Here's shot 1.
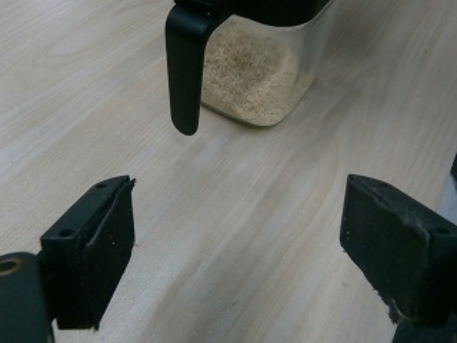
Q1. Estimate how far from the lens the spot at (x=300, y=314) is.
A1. Its depth is about 132 mm.

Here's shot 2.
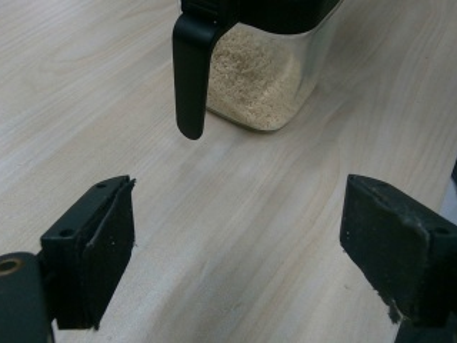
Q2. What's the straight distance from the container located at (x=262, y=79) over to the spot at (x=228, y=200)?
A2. Estimated: 66 mm.

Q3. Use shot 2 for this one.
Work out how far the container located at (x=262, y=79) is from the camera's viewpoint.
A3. The container located at (x=262, y=79) sits about 163 mm away.

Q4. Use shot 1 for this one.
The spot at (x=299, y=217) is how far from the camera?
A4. 156 mm, roughly.

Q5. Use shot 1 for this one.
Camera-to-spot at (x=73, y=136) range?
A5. 178 mm, roughly.

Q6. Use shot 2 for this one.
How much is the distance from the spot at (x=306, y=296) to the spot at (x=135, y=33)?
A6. Roughly 225 mm.

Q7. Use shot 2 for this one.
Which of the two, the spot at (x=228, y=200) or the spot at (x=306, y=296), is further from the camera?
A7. The spot at (x=228, y=200) sits farther back.

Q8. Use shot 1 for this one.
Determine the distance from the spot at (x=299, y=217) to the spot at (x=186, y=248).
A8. Best guess: 58 mm.

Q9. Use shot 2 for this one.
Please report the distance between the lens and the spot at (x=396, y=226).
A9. 76 mm, roughly.

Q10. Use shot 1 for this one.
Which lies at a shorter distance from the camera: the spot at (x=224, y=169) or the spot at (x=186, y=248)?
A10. That would be the spot at (x=186, y=248).

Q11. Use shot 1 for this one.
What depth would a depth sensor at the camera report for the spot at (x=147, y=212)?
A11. The camera is 154 mm from the spot at (x=147, y=212).

